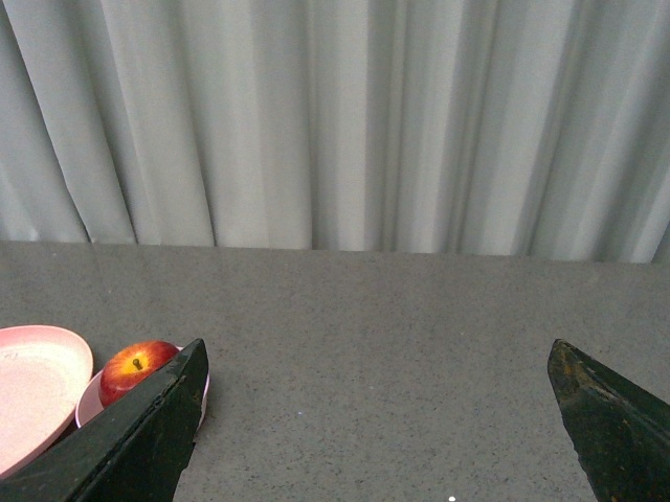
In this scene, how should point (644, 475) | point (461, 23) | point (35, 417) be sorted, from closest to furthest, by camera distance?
1. point (644, 475)
2. point (35, 417)
3. point (461, 23)

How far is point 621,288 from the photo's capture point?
0.622 m

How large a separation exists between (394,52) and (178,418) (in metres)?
0.616

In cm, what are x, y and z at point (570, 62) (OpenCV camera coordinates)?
(32.7, -27.1, 57.6)

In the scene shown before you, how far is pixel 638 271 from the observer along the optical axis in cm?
66.1

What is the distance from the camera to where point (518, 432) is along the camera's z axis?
1.333ft

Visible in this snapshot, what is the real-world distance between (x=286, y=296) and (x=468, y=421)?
29.7 centimetres

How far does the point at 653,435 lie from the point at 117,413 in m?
0.093

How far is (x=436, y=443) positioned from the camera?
1.301ft

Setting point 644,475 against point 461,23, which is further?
point 461,23

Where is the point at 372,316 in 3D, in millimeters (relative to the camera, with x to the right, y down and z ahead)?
(49, 81, 563)

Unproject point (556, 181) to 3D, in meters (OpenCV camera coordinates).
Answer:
(0.363, -0.123, 0.681)

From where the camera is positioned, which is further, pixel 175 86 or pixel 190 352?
pixel 175 86

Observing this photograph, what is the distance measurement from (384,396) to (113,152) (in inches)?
22.50

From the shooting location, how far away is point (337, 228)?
0.721m

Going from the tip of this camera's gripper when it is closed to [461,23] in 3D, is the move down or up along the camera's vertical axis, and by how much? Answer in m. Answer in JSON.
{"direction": "up", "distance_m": 0.327}

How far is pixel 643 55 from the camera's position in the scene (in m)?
0.540

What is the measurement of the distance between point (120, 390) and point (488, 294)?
1.586ft

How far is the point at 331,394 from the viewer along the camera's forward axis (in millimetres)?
448

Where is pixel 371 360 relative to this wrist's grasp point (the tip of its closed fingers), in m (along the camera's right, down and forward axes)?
(0.034, 0.101, 0.391)

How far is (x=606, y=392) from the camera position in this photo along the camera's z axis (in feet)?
0.262

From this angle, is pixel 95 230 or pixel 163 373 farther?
pixel 95 230

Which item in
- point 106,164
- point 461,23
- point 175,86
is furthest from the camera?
point 106,164

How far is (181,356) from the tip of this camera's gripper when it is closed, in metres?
0.042

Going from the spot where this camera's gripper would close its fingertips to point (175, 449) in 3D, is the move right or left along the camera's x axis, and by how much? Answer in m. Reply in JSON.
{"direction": "left", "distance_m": 0.040}

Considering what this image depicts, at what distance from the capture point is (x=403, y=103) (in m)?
0.634

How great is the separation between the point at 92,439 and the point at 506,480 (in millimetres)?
392
